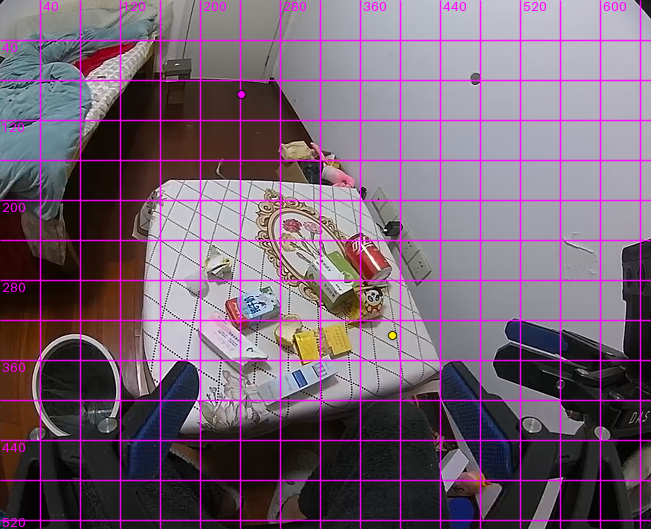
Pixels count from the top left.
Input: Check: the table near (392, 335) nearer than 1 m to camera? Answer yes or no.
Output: Yes.
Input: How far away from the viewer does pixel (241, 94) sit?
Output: 2.069 m.
